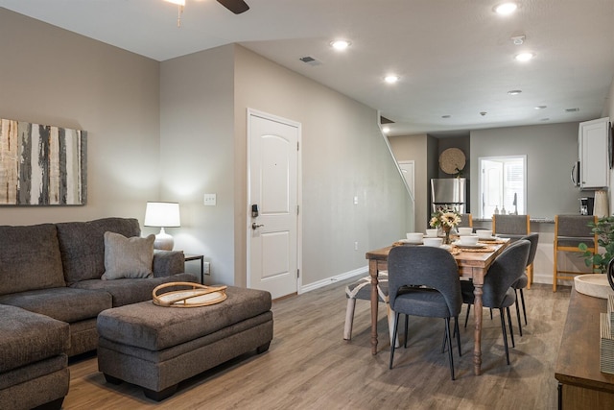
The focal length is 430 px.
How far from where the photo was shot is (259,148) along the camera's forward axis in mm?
4680

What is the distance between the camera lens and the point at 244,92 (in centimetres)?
445

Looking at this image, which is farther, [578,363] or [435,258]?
[435,258]

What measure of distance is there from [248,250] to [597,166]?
4.75m

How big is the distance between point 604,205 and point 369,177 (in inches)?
130

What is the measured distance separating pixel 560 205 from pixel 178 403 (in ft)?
27.8

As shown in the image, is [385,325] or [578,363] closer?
[578,363]

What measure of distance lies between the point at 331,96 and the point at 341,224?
5.91ft

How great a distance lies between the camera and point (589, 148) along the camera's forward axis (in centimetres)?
584

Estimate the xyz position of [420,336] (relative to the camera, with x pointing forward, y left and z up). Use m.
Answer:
(3.70, -0.98, -1.13)

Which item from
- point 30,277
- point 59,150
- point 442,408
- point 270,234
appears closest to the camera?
point 442,408

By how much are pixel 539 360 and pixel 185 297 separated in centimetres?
257

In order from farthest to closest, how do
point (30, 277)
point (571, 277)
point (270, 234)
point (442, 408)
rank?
point (571, 277), point (270, 234), point (30, 277), point (442, 408)

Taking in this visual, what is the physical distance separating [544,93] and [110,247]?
6.05m

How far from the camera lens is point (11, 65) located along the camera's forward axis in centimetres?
365

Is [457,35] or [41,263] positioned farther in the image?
[457,35]

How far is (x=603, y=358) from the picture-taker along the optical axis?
4.05 ft

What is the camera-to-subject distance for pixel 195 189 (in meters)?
4.61

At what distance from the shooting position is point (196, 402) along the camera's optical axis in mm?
2465

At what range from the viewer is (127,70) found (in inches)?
180

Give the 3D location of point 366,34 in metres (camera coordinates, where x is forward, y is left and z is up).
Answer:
(4.05, -0.55, 1.61)

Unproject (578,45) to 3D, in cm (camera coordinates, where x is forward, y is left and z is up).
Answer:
(434, -273, 160)

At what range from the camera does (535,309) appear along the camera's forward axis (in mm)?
4586
